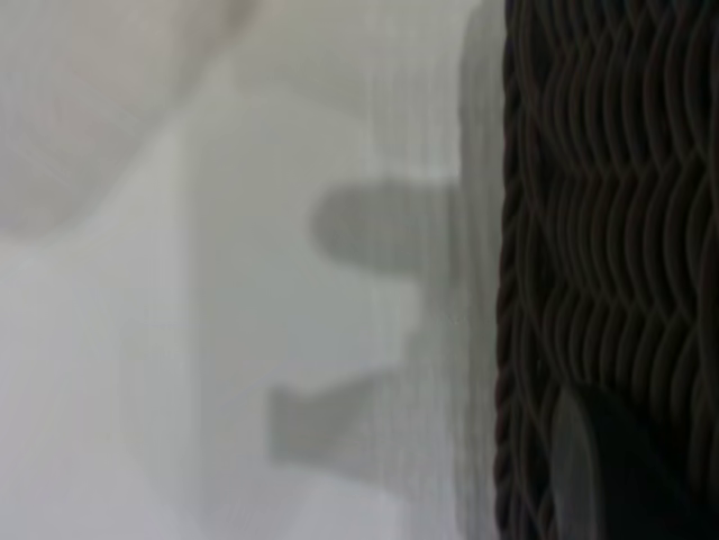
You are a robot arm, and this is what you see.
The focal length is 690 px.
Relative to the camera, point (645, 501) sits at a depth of 3.5 in.
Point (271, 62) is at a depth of 9.7 in.
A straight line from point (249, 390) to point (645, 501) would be 7.1 in long.
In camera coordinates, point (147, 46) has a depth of 9.8 in.
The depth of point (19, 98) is 9.9 in.
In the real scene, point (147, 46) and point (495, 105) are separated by 4.9 in, point to point.
